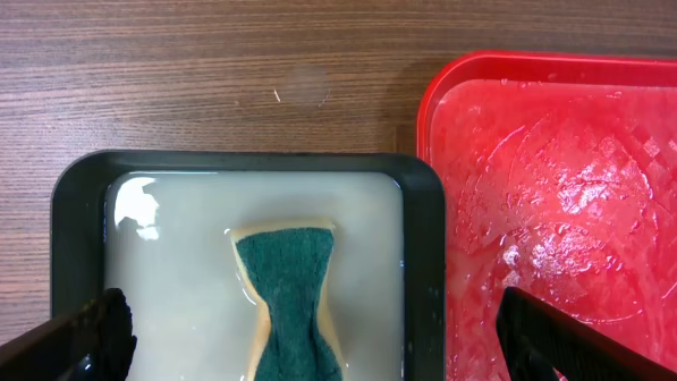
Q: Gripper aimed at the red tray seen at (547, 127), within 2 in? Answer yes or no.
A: No.
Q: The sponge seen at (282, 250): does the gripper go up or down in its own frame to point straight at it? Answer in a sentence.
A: To aim directly at the sponge seen at (282, 250), the end effector must shift, in its own frame, down.
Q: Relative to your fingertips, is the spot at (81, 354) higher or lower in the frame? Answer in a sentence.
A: The spot at (81, 354) is lower in the frame.
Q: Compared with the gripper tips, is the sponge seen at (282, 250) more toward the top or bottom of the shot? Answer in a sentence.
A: The sponge seen at (282, 250) is closer to the top edge than the gripper tips.
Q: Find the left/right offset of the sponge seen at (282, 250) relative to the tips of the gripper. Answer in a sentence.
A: Relative to the jaws, the side-to-side position of the sponge seen at (282, 250) is 0.6 in left.
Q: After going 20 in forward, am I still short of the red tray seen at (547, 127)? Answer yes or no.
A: No.
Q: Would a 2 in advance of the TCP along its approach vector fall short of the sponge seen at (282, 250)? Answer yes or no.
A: Yes.
